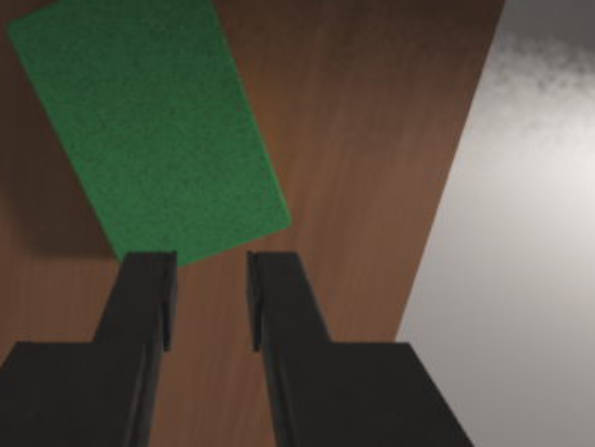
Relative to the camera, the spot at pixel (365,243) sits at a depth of 26.7 cm.
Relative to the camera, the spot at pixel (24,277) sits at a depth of 24.4 cm.
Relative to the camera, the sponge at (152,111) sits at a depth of 20.5 cm.
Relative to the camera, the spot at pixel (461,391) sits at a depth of 30.7 cm.
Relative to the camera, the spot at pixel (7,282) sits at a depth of 24.4 cm.
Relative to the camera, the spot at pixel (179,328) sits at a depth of 26.7 cm.
